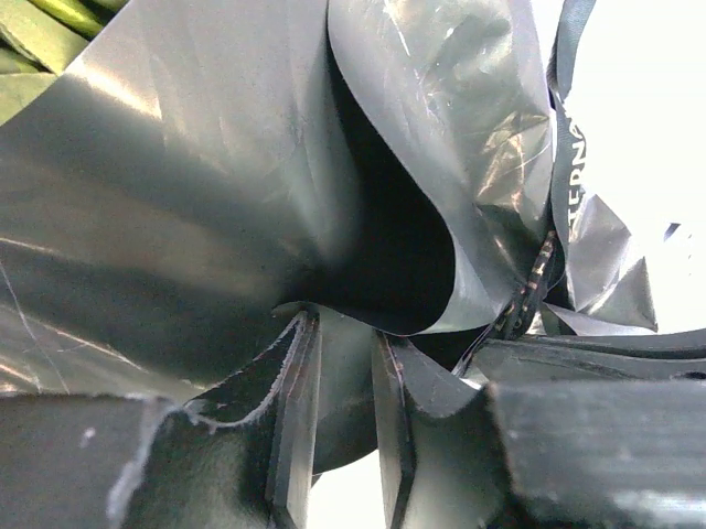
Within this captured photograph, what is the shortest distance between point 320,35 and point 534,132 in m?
0.097

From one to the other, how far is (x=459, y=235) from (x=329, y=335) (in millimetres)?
64

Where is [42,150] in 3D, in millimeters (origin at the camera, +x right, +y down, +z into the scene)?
(-63, -24, 86)

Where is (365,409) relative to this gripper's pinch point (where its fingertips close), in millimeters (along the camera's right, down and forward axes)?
(8, 38, 21)

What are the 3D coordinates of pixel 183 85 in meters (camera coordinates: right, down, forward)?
(-0.039, -0.041, 0.098)

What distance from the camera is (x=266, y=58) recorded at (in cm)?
10.9

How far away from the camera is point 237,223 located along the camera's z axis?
0.118 metres

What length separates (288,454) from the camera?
0.069 meters

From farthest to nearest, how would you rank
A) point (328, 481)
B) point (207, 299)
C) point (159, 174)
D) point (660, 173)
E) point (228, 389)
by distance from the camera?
point (660, 173)
point (328, 481)
point (207, 299)
point (159, 174)
point (228, 389)

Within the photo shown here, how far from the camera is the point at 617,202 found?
0.349 m

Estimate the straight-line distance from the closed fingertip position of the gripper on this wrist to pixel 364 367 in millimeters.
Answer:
31

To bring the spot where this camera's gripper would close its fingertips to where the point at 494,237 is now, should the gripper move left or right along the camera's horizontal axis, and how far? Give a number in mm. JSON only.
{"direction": "right", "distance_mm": 64}

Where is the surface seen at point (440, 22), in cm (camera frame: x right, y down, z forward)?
(2.9, -8.3, 14.5)

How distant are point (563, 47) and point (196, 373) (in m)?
0.264

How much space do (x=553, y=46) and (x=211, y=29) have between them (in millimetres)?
222

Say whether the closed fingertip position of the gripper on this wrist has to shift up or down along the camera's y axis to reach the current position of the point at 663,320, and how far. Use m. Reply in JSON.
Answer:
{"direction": "down", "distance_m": 0.043}

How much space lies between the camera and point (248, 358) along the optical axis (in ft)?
0.460

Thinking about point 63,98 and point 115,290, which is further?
point 115,290

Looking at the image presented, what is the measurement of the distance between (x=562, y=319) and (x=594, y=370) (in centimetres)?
4.4

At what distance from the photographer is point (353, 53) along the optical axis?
0.126m

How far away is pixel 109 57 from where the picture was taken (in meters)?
0.086

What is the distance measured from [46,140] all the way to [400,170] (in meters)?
0.100

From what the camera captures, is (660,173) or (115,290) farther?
(660,173)

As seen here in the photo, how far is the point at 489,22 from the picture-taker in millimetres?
150

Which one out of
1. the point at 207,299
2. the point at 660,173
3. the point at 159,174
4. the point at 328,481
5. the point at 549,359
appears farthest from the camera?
the point at 660,173

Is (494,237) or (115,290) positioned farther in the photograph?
(494,237)

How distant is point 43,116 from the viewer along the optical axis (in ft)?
0.274
